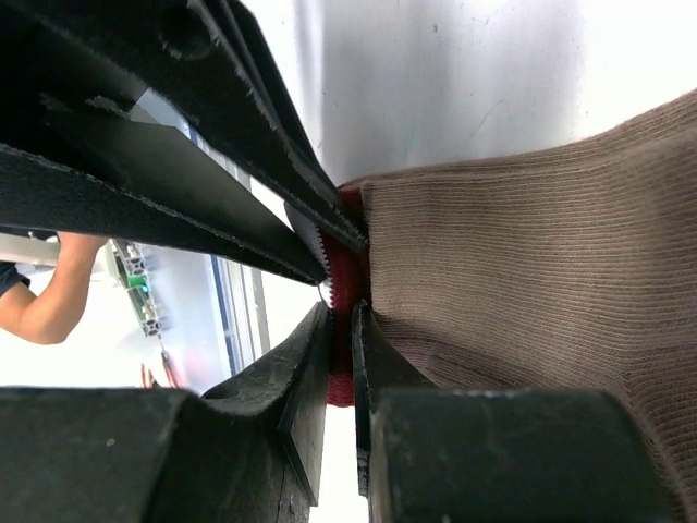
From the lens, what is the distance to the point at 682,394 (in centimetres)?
7.5

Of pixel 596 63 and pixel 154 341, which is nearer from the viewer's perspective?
pixel 596 63

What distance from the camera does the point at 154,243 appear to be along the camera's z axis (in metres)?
0.100

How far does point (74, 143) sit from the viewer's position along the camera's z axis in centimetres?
7.9

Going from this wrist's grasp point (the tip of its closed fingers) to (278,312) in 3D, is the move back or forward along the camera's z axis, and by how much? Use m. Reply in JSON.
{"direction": "forward", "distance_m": 0.100}

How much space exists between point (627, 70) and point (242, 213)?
0.093 m

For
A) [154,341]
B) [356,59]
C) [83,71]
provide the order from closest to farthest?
1. [83,71]
2. [356,59]
3. [154,341]

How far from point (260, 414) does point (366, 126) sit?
104 millimetres

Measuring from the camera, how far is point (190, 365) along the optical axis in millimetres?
595

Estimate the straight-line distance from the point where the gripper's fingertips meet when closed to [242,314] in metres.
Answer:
0.177

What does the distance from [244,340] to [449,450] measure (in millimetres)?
304

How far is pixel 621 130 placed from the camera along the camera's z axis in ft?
0.256

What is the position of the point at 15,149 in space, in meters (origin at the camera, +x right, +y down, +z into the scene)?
(-0.058, -0.019, 0.072)

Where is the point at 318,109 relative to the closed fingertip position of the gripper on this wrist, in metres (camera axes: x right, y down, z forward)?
(-0.009, -0.075, 0.012)

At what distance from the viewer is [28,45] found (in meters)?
0.087

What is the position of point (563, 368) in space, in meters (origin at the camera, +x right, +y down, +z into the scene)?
(0.047, 0.025, 0.098)

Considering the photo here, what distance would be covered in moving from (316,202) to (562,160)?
0.059 meters

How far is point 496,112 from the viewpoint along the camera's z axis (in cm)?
9.9

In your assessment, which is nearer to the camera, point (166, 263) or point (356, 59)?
point (356, 59)

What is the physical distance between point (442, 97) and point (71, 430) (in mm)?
105

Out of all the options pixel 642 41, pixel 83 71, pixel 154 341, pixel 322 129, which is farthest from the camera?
pixel 154 341

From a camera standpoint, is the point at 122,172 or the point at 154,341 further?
the point at 154,341

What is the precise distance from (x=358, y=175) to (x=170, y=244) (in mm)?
70

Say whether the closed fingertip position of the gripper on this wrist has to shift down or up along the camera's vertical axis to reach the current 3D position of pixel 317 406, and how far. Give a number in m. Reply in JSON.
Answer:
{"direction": "down", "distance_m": 0.021}

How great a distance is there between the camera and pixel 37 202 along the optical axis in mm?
80

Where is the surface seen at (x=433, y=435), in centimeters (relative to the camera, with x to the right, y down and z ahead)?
(0.6, 1.4, 3.4)

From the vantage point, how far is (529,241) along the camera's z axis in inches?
3.83
